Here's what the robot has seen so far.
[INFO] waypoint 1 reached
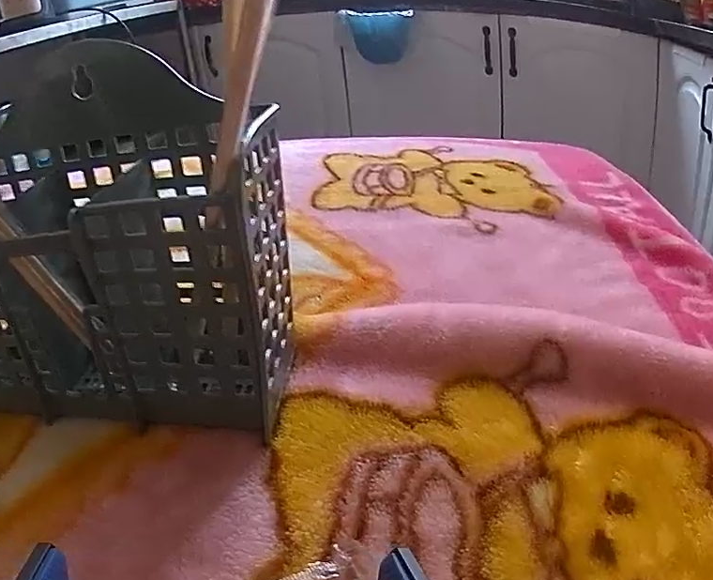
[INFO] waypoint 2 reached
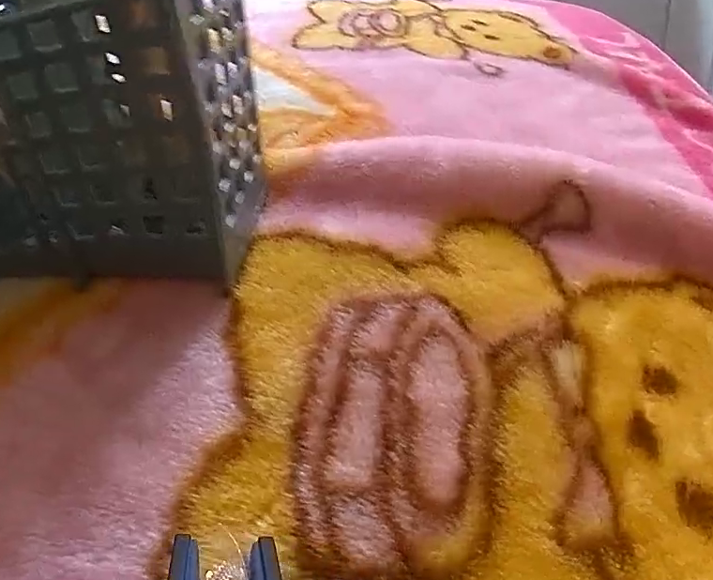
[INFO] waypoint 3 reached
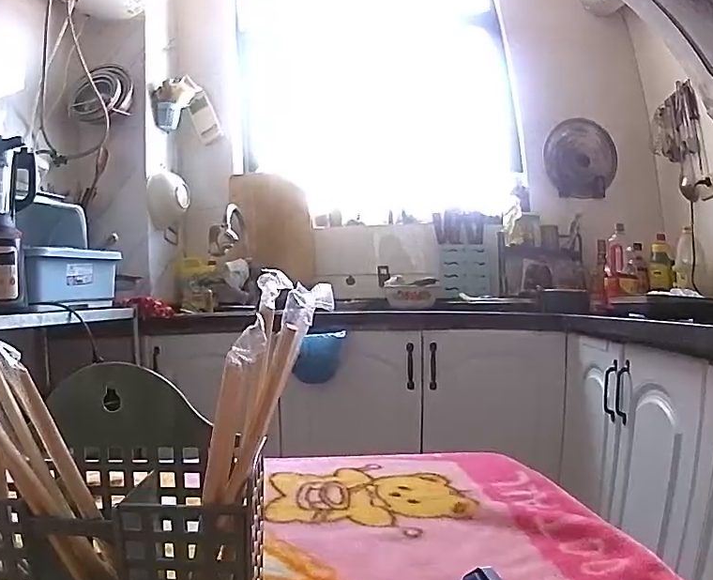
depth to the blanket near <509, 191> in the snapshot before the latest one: 22.2 cm.
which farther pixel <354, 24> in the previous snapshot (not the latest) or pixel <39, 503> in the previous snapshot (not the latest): Pixel <354, 24> in the previous snapshot (not the latest).
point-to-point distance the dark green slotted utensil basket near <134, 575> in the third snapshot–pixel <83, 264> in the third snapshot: 140.7 cm.
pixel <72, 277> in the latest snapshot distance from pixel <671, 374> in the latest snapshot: 139.4 cm.
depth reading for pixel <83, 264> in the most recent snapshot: 145.8 cm.
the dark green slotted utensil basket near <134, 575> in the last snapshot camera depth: 22.2 cm.
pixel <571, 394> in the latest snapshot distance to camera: 146.0 cm.
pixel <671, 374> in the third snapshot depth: 83.1 cm.
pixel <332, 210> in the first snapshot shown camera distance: 43.5 cm.
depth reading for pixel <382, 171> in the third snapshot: 223.9 cm.
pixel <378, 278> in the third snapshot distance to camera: 212.4 cm.
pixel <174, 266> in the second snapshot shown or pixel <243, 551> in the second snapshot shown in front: Pixel <243, 551> in the second snapshot shown.
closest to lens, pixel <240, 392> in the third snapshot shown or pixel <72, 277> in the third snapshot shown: Pixel <240, 392> in the third snapshot shown.
